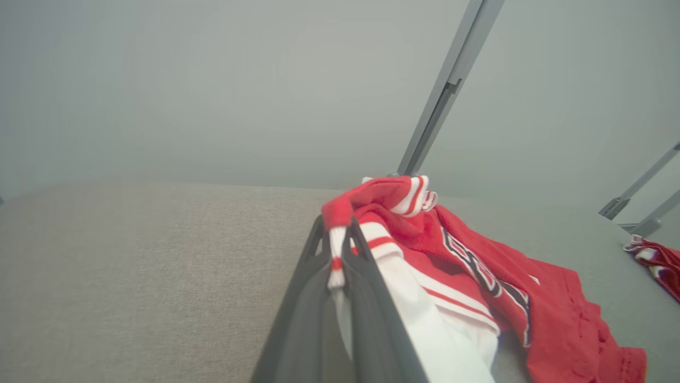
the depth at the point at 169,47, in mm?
Its depth is about 424 millimetres.
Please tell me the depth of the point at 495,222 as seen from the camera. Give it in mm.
Depth: 416 millimetres.
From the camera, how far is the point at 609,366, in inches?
9.0 inches.
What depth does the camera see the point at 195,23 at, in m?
Roughly 0.411 metres.
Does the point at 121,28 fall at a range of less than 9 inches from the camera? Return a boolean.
False
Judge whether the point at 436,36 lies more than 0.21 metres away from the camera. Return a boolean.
True
